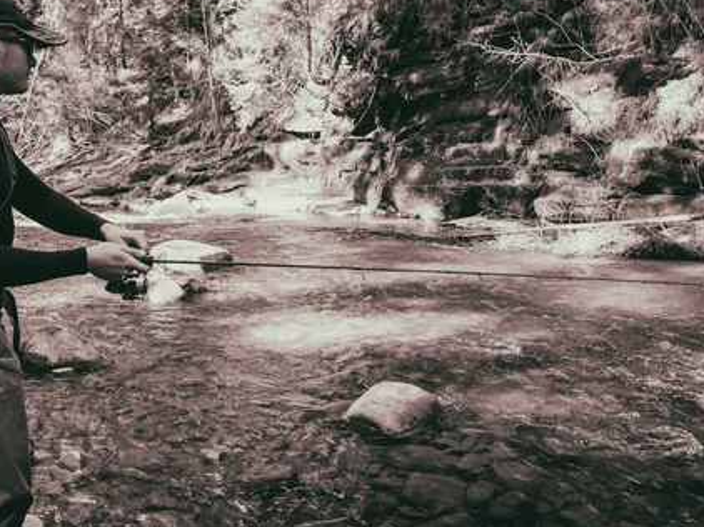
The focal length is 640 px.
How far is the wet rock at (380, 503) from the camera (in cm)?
351.8
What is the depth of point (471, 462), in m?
3.911
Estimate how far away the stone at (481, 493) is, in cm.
358.2
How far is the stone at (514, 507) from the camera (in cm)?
345.4
